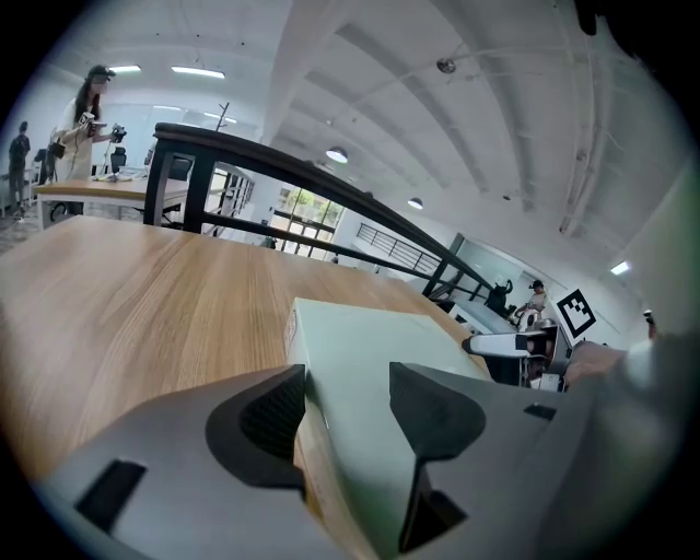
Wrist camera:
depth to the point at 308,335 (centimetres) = 14.0
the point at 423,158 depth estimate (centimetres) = 409.3
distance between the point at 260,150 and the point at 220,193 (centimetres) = 131.4
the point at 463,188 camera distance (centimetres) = 460.1
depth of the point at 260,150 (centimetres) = 36.5
